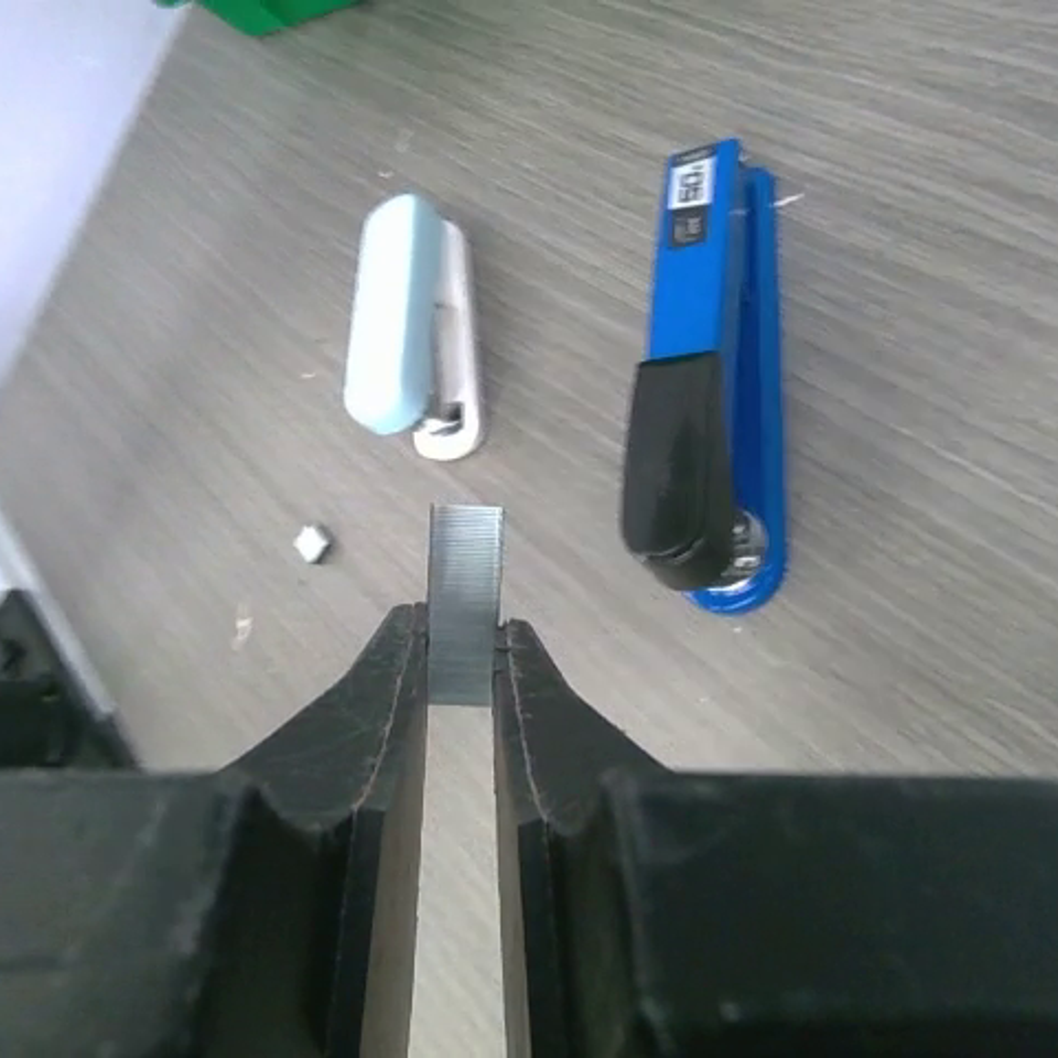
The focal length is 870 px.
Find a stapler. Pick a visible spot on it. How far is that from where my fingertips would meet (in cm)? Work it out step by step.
Where the fingertips would meet: pixel (461, 632), depth: about 14.9 cm
Stapler: pixel (413, 353), depth: about 31.9 cm
Forward = object depth - fingertip depth = 31.9 - 14.9 = 17.0 cm
Right of the fingertips: about -2.1 cm
Down from the fingertips: about -8.2 cm
Straight-line distance = sqrt(forward^2 + right^2 + down^2) = sqrt(17.0^2 + (-2.1)^2 + (-8.2)^2) = 19.0 cm
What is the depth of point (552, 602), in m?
0.32
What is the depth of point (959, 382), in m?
0.26
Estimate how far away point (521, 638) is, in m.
0.13
